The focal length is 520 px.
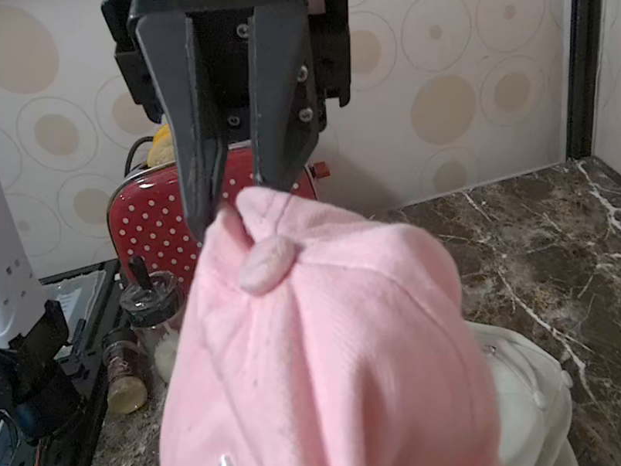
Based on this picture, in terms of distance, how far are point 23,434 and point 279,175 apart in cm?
52.2

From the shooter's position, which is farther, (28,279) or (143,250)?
(143,250)

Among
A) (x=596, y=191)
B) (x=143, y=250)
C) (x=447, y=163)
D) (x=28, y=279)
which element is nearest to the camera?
(x=28, y=279)

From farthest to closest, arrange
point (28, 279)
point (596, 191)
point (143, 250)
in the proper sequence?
1. point (596, 191)
2. point (143, 250)
3. point (28, 279)

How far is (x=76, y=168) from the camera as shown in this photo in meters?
0.796

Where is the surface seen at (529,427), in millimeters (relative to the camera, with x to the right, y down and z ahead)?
(159, 131, 360)

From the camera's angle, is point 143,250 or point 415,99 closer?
point 143,250

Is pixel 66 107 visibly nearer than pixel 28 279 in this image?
No

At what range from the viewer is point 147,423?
57.5 centimetres

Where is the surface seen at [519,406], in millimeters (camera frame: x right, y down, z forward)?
(158, 121, 376)

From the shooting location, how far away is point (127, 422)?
1.910 feet

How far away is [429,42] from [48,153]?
572mm

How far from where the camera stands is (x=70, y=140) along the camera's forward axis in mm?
776

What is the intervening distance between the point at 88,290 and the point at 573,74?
0.803m

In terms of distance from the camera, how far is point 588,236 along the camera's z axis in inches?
24.98

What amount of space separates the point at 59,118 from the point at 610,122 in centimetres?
80.3

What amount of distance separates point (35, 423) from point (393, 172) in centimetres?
58.2

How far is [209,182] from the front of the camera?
7.74 inches

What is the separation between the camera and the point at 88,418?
59.7 cm

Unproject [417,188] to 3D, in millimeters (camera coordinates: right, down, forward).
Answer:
(184, -69, 864)

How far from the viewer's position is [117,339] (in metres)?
0.645

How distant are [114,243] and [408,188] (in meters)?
0.465

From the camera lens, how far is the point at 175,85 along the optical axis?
0.196 metres
